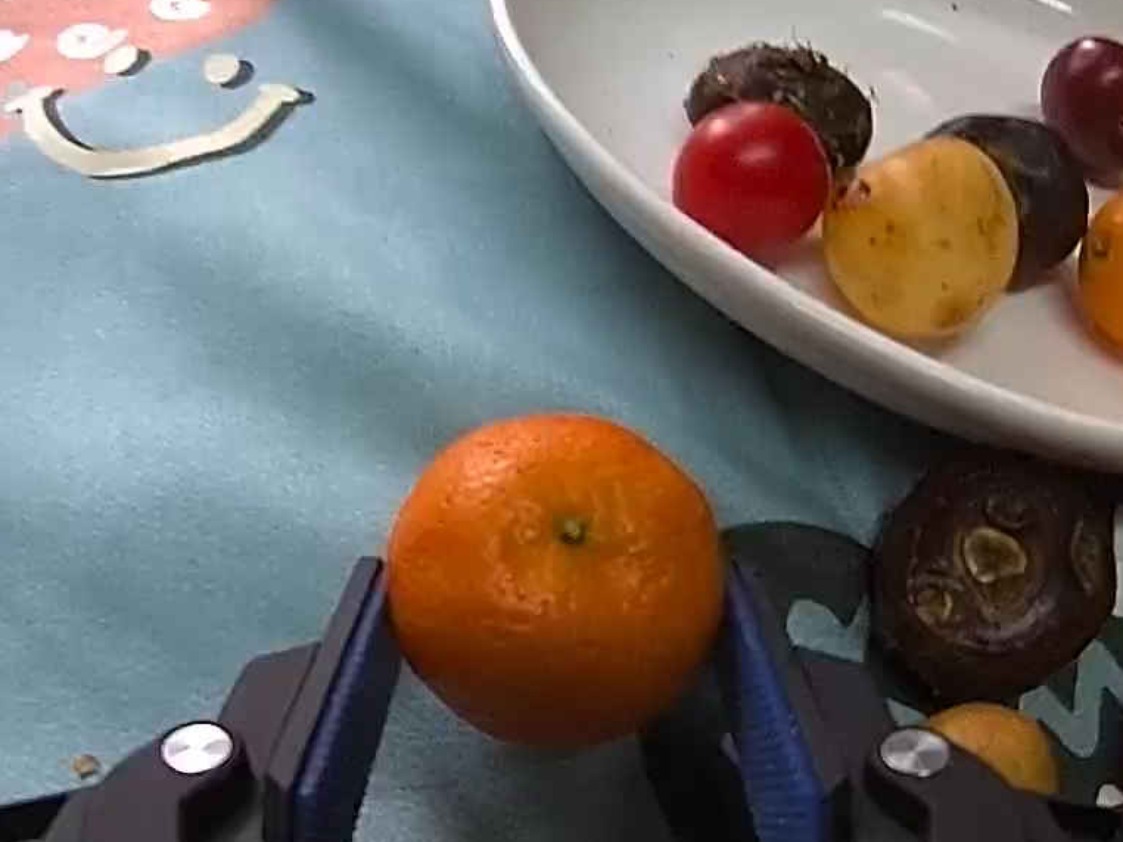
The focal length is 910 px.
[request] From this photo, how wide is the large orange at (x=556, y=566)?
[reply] About 4.2 cm.
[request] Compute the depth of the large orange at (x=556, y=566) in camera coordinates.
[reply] It's roughly 10.2 cm from the lens.
